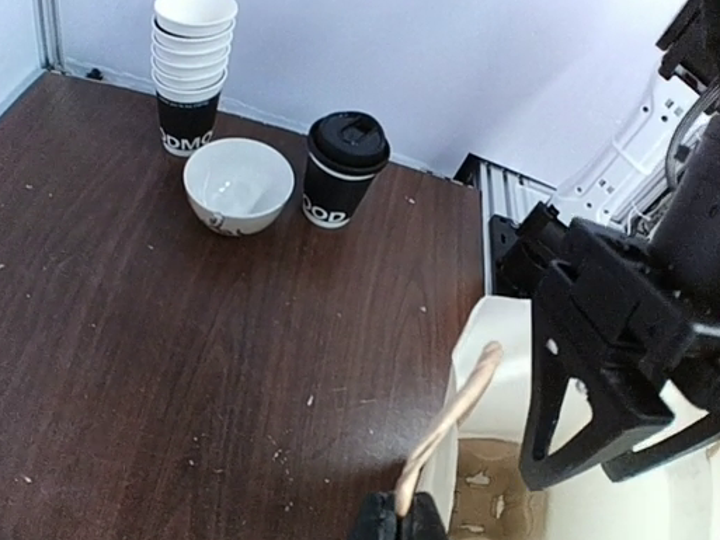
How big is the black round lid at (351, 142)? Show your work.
Real size ≈ 8.0 cm
Edge pixels: (310, 142), (388, 142)
Size in pixels = 388 − 310 = 78 px
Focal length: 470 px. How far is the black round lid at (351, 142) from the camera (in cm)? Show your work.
Distance = focal length × real size / size in pixels = 470 × 8.0 / 78 = 48.2 cm
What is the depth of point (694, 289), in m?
0.12
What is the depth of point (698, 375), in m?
0.12
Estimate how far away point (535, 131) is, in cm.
67.2
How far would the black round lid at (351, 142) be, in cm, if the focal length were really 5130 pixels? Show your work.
Distance = focal length × real size / size in pixels = 5130 × 8.0 / 78 = 526.2 cm
